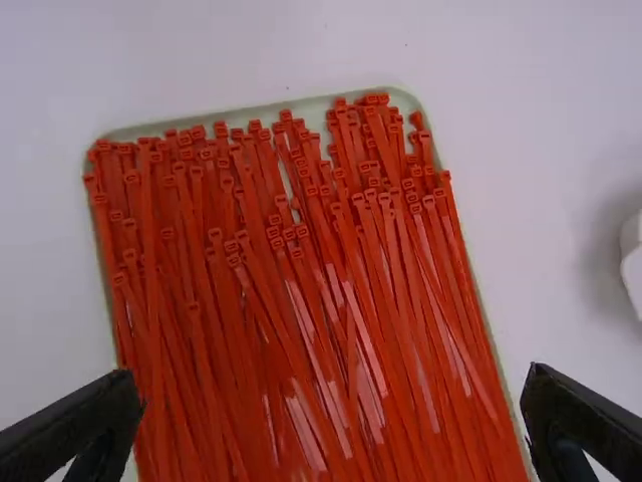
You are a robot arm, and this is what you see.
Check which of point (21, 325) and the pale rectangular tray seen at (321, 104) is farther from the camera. the pale rectangular tray seen at (321, 104)
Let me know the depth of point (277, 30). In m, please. around 0.32 m
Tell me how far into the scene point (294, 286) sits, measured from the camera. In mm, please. around 280 mm
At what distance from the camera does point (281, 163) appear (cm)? around 30 cm
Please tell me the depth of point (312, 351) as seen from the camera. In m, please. around 0.28 m
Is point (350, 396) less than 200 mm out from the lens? nope
